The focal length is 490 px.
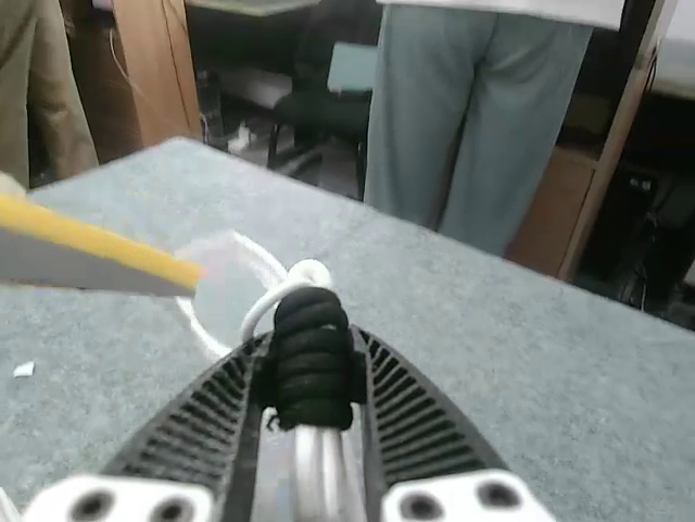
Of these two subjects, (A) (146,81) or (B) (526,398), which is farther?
(A) (146,81)

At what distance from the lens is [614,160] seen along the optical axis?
1.052 m

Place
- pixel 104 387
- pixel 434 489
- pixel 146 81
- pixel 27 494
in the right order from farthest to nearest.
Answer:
pixel 146 81
pixel 104 387
pixel 27 494
pixel 434 489

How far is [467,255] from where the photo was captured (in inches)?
22.90

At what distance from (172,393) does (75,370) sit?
91 mm

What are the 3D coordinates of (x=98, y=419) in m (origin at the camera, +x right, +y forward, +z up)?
(-0.189, 0.386, -0.128)

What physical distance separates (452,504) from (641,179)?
1576 millimetres

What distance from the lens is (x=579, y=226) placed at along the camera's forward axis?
3.649 feet

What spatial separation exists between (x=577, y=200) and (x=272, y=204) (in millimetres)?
749

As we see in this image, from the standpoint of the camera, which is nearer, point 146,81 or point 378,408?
point 378,408

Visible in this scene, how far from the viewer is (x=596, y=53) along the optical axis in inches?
39.86

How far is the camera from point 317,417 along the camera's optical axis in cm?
11.4

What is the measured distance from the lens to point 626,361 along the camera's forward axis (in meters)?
0.454

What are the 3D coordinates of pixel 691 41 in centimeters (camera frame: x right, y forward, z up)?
(100.2, 140.6, 60.7)

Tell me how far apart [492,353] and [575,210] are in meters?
0.776

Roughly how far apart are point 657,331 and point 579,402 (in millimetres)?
144

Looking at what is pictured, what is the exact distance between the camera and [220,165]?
0.750 metres

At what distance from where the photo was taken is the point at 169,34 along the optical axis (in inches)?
64.95

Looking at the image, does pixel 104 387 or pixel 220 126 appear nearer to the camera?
pixel 104 387

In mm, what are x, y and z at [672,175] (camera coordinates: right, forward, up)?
(914, 1367, 216)

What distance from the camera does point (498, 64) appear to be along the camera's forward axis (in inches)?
29.95

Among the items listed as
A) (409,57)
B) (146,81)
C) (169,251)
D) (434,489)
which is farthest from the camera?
(146,81)

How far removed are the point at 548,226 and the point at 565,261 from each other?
0.099 m
